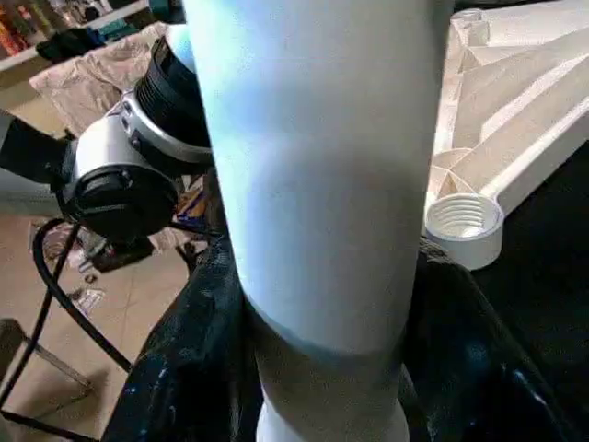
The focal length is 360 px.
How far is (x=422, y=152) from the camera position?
5.4 cm

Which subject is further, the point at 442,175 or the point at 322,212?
the point at 442,175

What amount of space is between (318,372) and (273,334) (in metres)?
0.01

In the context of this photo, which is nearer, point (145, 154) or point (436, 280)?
point (436, 280)

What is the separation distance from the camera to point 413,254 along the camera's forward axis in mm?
65

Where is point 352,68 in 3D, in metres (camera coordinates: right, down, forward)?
(0.007, -0.019, 0.045)

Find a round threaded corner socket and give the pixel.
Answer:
(464, 226)

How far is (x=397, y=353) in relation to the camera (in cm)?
7.7

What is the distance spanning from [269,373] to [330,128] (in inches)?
2.20

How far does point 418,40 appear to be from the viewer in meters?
0.04

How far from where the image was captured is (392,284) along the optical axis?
0.06 m

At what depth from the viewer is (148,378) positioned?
5.1cm

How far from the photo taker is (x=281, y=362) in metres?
0.07

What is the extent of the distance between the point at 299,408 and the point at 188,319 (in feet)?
0.12

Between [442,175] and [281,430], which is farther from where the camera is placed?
[442,175]

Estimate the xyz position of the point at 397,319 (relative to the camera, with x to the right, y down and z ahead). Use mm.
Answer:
(20, 19, 70)

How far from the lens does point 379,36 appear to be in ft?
0.14
